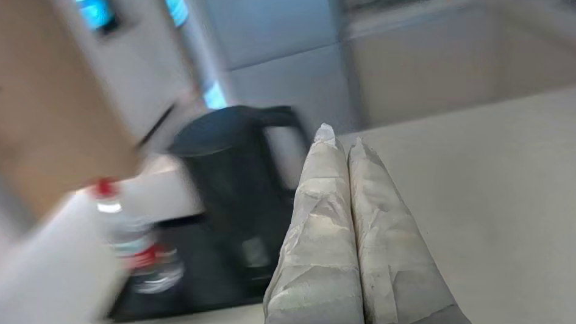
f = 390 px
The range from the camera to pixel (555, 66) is 4.1 feet.
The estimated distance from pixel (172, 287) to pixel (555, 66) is 4.3 feet.
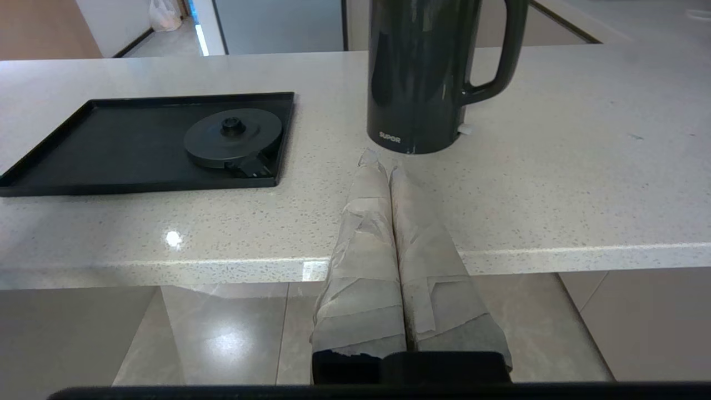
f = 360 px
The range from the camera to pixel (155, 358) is 3.9 feet.
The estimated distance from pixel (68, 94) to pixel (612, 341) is 4.8 feet.
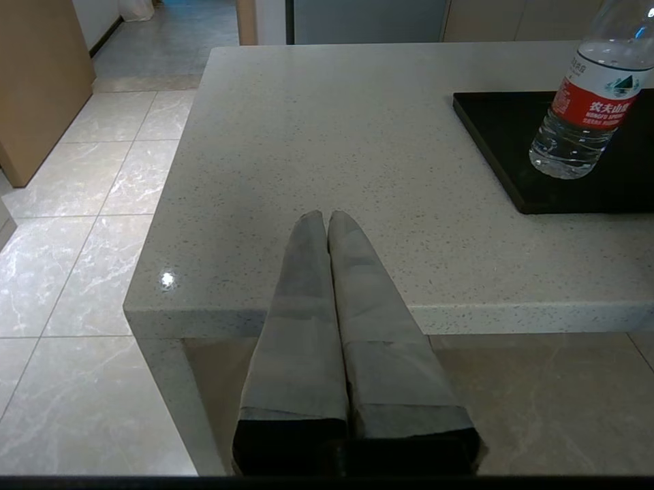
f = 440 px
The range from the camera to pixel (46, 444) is 3.6 feet.
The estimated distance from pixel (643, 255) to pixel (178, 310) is 1.4 feet.
